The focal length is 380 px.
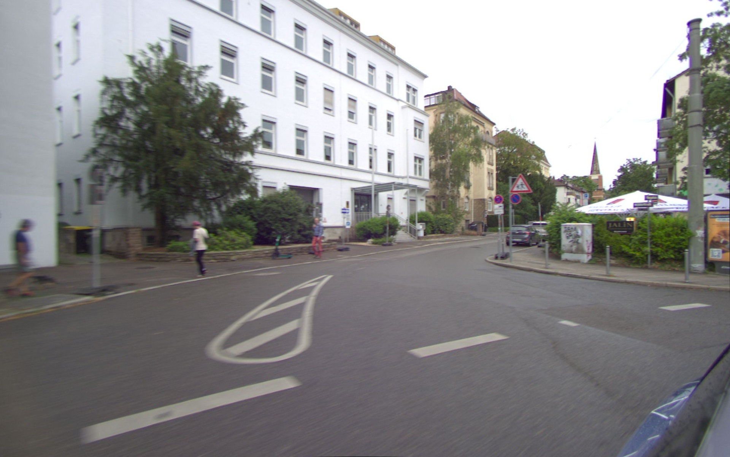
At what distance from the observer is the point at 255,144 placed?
2183 cm

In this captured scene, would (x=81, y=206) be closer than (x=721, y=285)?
No

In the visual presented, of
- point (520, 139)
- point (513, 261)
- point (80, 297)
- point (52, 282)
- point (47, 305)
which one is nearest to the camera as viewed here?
point (47, 305)

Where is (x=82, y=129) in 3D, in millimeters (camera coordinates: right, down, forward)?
(-15107, -4936, 20539)

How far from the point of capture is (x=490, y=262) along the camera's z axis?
50.6ft

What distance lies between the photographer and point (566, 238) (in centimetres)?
1680

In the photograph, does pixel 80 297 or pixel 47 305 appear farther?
pixel 80 297

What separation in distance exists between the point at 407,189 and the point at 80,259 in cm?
2946

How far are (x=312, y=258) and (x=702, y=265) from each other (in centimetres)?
1544

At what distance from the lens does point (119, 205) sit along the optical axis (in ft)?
62.7

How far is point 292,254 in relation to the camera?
1947 centimetres

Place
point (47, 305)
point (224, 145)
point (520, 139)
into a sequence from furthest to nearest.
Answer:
point (520, 139) → point (224, 145) → point (47, 305)

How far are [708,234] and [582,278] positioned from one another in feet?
21.8

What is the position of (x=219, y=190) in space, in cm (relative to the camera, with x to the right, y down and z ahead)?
(-818, -189, 2189)

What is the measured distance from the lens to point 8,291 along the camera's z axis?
8016 millimetres

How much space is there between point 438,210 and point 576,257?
1253 inches

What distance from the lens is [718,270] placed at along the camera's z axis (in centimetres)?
1355

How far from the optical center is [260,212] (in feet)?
67.9

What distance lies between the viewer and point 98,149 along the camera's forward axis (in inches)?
751

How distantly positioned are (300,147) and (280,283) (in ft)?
73.9

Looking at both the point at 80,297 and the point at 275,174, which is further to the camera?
the point at 275,174

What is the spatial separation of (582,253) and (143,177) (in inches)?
759

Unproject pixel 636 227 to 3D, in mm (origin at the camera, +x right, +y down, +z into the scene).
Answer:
(11142, 149, 15216)
